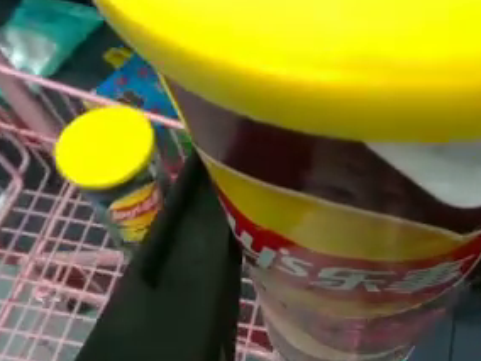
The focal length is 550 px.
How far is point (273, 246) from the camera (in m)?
0.076
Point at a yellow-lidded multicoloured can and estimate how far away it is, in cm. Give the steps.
Pixel: (104, 149)
Opposite edges: (88, 196), (153, 141)
Size in pixels = sqrt((153 - 88)^2 + (196 - 141)^2) = 85 px
True size: about 5.9 cm
Depth = focal length * true size / size in pixels = 550 * 5.9 / 85 = 38.2 cm
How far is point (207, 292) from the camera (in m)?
0.077
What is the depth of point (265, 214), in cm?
6.8
